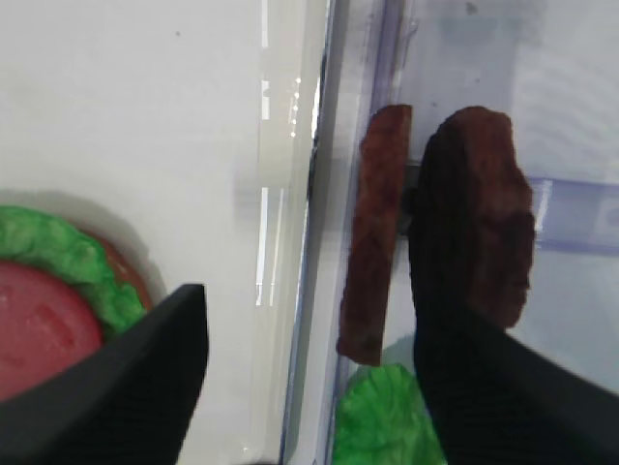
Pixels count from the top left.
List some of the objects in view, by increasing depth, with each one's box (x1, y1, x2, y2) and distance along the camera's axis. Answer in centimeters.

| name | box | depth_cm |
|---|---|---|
| brown meat patty | [409, 107, 535, 328] | 13.2 |
| green lettuce | [0, 206, 145, 339] | 20.3 |
| clear plastic container | [314, 0, 619, 431] | 20.4 |
| red tomato slice | [0, 261, 103, 402] | 20.4 |
| clear plastic container | [0, 0, 326, 465] | 21.0 |
| green lettuce | [333, 364, 446, 465] | 23.3 |

